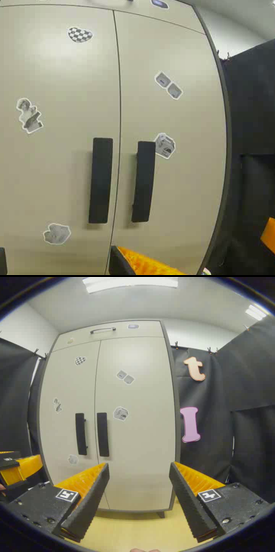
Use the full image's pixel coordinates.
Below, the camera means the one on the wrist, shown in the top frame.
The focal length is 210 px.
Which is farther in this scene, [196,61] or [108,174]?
[196,61]

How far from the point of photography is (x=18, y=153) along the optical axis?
0.270 meters

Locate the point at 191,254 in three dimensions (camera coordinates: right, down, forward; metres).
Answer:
(0.141, 0.271, 0.377)

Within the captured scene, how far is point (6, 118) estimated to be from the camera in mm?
268

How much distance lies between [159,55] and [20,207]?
0.406m

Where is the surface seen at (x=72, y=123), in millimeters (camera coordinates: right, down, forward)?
(-98, -27, 309)

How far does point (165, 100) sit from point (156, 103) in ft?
0.068

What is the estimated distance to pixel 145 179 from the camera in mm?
315

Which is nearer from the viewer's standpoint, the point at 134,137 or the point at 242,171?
the point at 134,137

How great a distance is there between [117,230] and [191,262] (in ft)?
0.720

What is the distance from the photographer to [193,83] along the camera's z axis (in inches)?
16.39

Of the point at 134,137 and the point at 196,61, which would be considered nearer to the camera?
the point at 134,137

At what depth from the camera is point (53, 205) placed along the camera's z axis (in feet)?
0.927

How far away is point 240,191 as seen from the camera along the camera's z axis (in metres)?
1.114

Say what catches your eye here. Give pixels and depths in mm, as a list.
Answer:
- tall beige double-door shoe cabinet [99,152]: 291 mm

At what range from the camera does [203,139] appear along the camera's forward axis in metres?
0.410

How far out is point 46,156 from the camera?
287 millimetres

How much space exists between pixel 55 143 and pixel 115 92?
0.457ft
